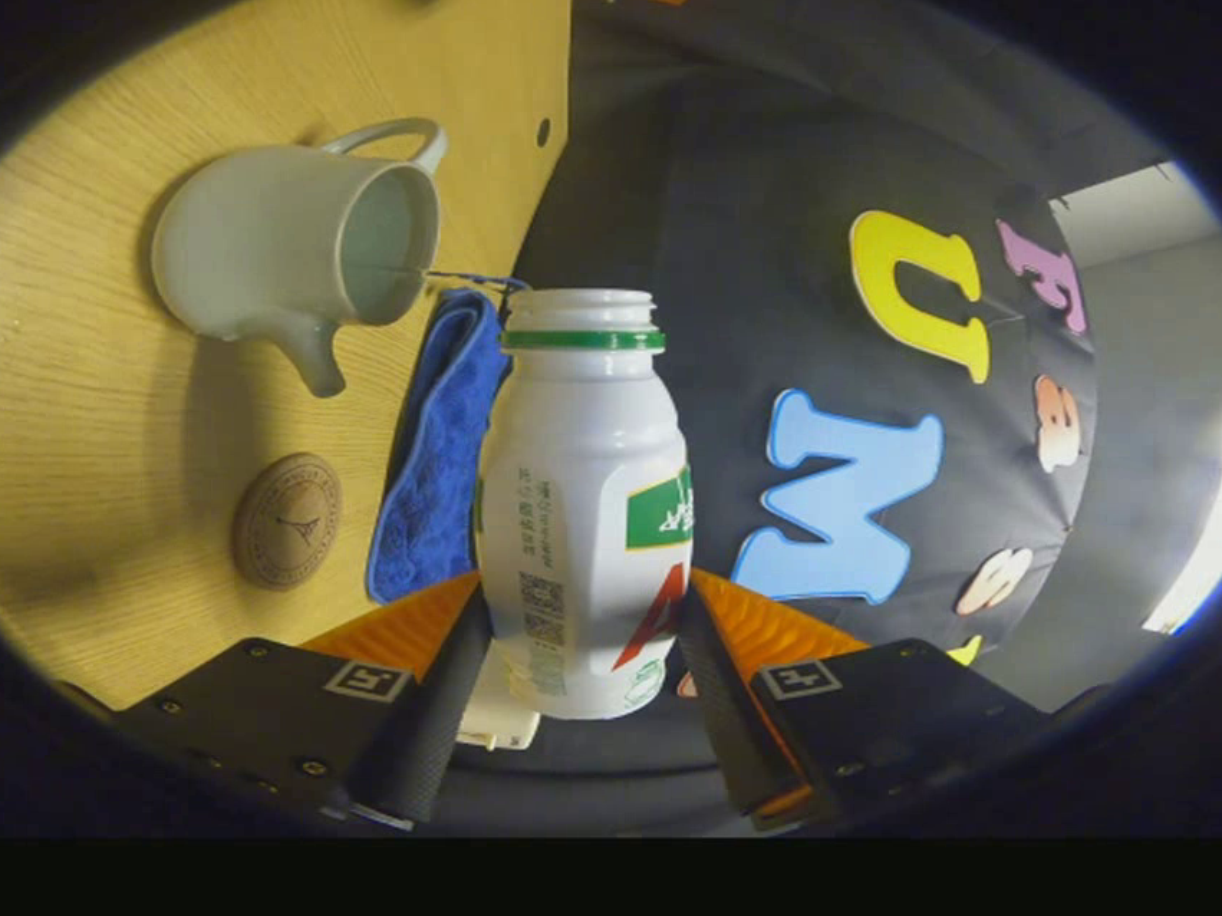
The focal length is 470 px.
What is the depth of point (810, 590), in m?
0.552
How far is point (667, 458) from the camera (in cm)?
10.4
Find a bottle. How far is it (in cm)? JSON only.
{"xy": [582, 526], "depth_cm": 9.9}
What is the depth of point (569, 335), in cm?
9.6
